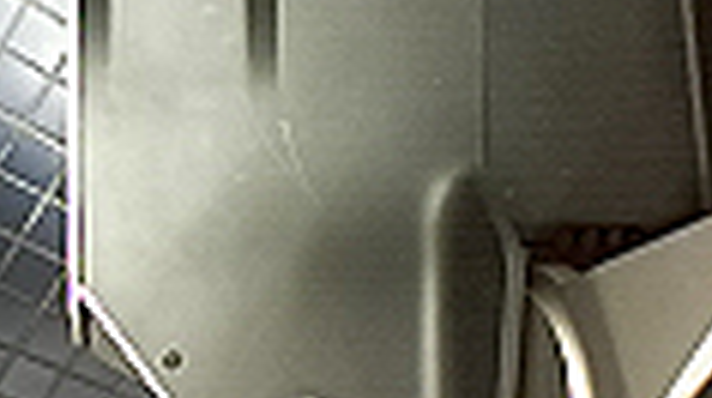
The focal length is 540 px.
Prompt: Out of the spot at (256, 214) and the spot at (600, 21), which one is the farther away?
Response: spot at (600, 21)

Prompt: The spot at (461, 382) vs the spot at (57, 220), which is nearer the lens?
Response: spot at (461, 382)

Prompt: what depth is the spot at (346, 280) at
(Unit: mm)
Response: 308

Prompt: Find the distance between the spot at (564, 45) and the camera. (Unit: mm)
Response: 376

